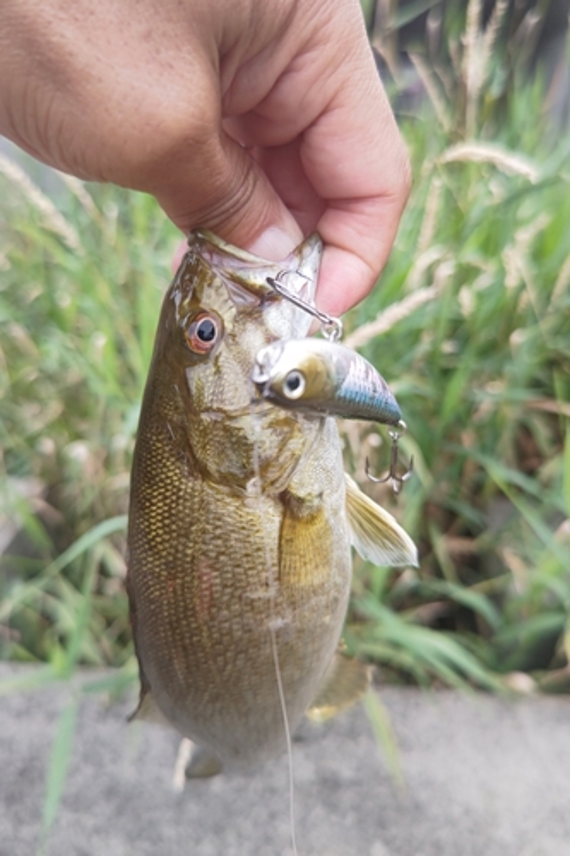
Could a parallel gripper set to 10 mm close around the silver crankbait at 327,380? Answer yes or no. no
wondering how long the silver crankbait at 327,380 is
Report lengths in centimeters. 5.8 cm
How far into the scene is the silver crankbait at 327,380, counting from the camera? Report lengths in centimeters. 26.8 cm
